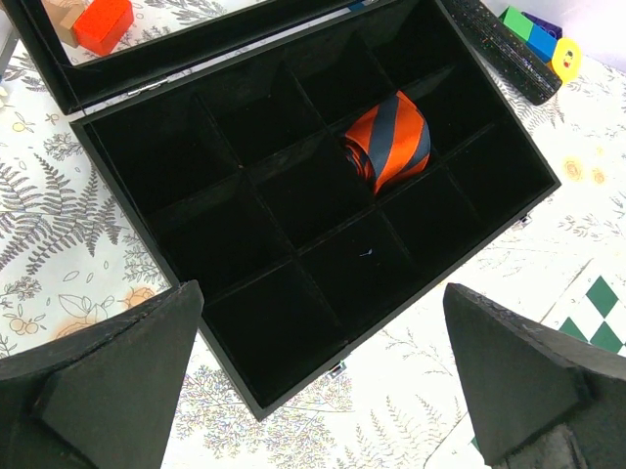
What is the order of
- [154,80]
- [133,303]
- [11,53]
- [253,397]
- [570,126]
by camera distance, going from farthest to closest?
[570,126], [11,53], [133,303], [154,80], [253,397]

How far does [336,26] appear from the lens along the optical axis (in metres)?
0.370

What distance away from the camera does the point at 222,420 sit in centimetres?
34.1

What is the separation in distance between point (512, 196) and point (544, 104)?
0.180 meters

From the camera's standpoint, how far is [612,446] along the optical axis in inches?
2.40

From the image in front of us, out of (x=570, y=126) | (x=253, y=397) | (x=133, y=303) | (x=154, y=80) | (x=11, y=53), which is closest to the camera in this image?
(x=253, y=397)

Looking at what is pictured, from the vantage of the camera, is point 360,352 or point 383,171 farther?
point 360,352

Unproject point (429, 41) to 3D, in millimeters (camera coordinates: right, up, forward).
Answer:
(120, 198, 427)

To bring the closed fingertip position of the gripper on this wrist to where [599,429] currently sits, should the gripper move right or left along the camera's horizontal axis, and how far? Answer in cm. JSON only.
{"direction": "right", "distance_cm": 4.3}

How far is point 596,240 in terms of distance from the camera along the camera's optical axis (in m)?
0.496

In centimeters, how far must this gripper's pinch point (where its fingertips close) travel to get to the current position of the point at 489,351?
6.2

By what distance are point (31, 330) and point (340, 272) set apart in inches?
9.96

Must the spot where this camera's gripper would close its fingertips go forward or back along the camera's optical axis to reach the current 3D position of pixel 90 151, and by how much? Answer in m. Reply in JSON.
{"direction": "forward", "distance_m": 0.141}

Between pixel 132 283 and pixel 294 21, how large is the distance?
25.4cm

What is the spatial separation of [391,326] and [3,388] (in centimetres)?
36.5

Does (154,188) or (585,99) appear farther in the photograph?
(585,99)

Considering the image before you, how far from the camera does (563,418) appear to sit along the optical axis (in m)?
0.073

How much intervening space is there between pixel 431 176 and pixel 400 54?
15.1 cm

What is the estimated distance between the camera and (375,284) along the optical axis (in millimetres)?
401

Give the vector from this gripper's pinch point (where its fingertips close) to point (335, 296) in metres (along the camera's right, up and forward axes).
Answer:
(0.019, -0.037, 0.240)

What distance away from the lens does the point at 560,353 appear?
0.082 metres

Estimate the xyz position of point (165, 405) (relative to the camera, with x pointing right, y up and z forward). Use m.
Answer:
(-0.042, -0.049, 0.120)

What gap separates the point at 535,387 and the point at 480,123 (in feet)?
1.290

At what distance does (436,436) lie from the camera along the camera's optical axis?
386 millimetres

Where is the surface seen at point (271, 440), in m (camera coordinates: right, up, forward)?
(-0.034, -0.171, 0.347)

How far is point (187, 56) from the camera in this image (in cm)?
31.4

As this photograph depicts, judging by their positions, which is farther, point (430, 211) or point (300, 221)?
point (430, 211)
